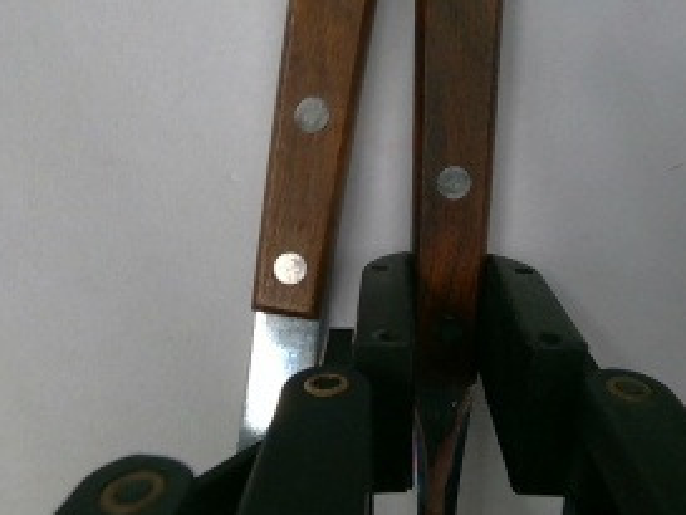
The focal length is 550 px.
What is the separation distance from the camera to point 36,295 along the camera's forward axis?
11.5cm

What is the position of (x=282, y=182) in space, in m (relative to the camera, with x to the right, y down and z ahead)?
(-0.011, -0.014, 0.100)

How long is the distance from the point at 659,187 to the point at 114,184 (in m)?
0.107

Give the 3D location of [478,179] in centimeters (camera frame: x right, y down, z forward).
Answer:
(2.1, -1.2, 8.1)

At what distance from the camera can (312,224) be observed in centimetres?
9.9

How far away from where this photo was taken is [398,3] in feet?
0.335

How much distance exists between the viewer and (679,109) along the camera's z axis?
9.9 centimetres

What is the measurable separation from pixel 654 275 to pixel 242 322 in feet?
0.271

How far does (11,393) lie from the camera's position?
0.118 m

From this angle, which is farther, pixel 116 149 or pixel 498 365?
pixel 116 149

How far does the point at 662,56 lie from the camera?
0.098 metres

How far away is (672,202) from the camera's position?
0.331 feet

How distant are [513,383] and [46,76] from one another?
0.103 m

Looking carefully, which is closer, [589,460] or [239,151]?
[589,460]

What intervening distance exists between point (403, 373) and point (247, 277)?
48 millimetres

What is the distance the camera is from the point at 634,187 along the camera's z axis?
101mm

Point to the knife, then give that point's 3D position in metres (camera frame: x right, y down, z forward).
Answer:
[315,157], at (-0.005, -0.018, 0.098)

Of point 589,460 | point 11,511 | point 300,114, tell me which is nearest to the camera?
point 589,460
